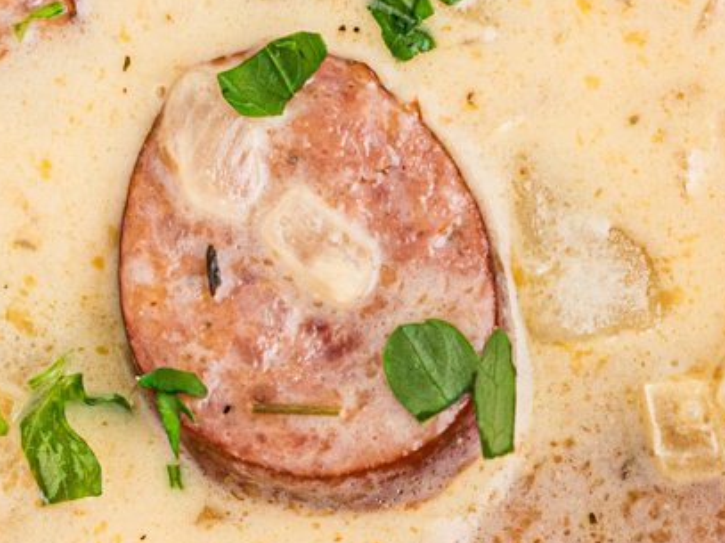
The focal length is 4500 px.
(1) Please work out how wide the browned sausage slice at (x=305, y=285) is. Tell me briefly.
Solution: Approximately 0.033 m.
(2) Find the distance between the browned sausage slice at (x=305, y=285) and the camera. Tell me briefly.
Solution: Roughly 0.395 m from the viewpoint.
